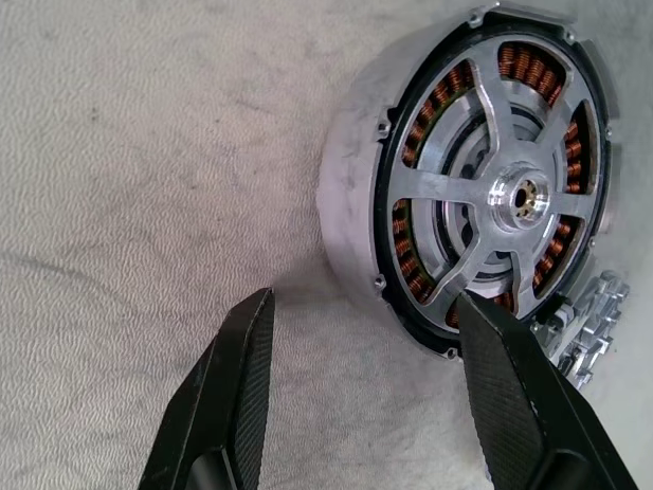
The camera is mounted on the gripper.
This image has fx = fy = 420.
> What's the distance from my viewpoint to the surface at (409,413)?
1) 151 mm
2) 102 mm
1)
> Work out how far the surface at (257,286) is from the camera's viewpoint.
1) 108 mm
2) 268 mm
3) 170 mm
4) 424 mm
1)
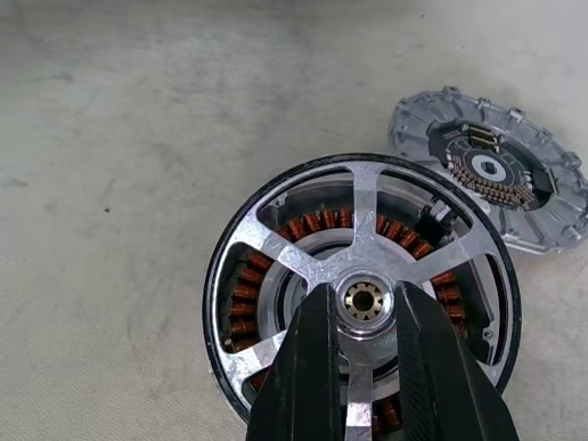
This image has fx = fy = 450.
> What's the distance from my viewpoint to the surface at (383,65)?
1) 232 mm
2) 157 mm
1)
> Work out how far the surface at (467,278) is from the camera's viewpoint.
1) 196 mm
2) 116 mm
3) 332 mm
2)
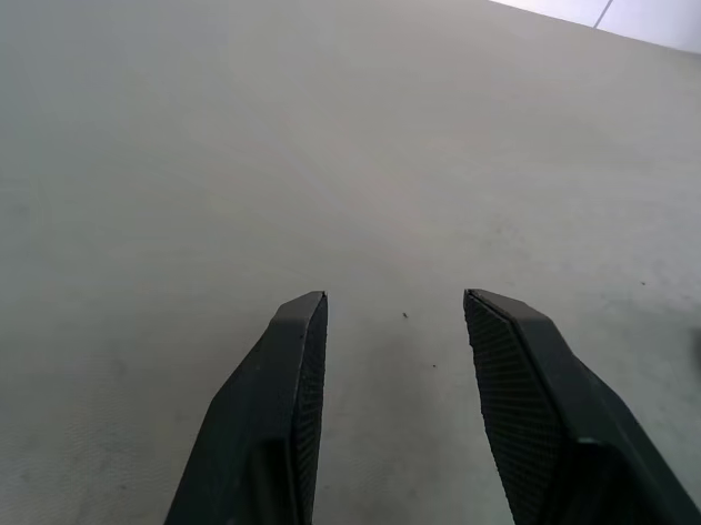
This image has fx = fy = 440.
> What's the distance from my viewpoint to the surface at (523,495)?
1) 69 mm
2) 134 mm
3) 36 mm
1)
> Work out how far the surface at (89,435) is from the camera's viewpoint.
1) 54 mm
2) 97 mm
2)
